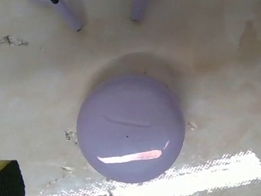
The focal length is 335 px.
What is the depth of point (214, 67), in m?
0.16
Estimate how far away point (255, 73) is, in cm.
16.2
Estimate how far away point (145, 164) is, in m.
0.15
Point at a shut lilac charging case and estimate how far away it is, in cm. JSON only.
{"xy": [131, 128], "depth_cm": 14.9}
